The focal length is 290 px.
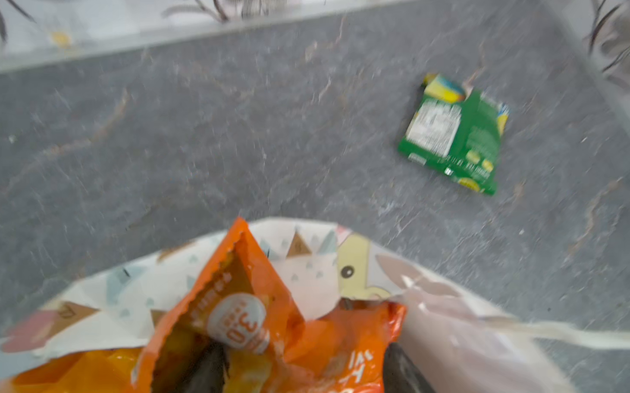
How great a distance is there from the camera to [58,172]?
328 millimetres

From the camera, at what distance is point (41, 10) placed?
343 millimetres

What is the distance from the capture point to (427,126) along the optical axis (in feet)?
1.317

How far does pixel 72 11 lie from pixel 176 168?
0.241m

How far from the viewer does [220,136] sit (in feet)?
1.231

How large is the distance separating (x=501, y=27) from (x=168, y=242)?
0.622m

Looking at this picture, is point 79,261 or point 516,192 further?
point 516,192

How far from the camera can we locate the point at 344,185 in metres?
0.387

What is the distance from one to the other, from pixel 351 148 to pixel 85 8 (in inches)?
15.49

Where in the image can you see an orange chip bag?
(325, 382)

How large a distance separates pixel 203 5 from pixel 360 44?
24.3cm

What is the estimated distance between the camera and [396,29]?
476mm

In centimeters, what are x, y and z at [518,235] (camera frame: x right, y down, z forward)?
(27.8, 4.9, 41.2)

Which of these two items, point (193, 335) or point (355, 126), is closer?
point (193, 335)

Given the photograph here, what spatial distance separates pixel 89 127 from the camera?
0.348 m

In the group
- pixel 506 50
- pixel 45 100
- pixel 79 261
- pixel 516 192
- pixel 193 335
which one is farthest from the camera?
pixel 506 50

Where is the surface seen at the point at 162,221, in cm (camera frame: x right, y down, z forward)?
(-18.1, 2.8, 33.5)

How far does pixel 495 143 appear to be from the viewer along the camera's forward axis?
0.413m
